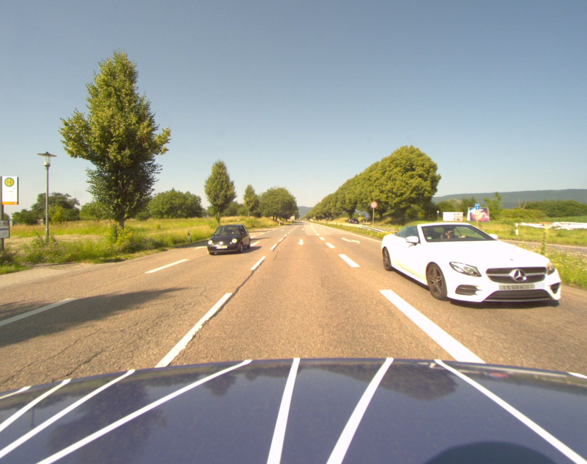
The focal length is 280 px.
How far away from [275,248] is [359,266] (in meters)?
7.56

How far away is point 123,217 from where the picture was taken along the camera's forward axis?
16.6 m

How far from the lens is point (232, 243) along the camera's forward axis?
12998 millimetres

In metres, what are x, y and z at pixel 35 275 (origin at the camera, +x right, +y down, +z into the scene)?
(-9.02, 1.51, 9.88)

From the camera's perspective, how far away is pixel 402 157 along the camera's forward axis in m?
54.4

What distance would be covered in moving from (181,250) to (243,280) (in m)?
11.6

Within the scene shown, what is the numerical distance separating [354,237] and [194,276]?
15.3 m

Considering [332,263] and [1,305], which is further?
[332,263]

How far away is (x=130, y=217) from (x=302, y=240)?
11538 mm

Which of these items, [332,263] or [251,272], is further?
[332,263]

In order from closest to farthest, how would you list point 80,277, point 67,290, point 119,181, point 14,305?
point 14,305 < point 67,290 < point 80,277 < point 119,181

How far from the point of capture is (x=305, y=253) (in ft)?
43.0

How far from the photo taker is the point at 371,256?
37.7 feet

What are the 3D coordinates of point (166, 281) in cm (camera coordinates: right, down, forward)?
(-367, 143, 811)

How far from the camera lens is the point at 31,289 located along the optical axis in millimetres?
7972

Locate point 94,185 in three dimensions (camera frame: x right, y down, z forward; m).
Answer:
(-11.14, -2.60, 15.57)

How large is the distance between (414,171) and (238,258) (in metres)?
50.7

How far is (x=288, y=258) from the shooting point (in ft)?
39.3

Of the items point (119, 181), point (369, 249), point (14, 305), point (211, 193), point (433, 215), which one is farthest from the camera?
point (433, 215)

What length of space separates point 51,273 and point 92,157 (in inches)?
292

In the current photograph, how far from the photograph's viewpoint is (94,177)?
1549 cm

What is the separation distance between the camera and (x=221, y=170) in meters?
36.3

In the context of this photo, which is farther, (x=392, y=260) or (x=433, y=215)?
(x=433, y=215)
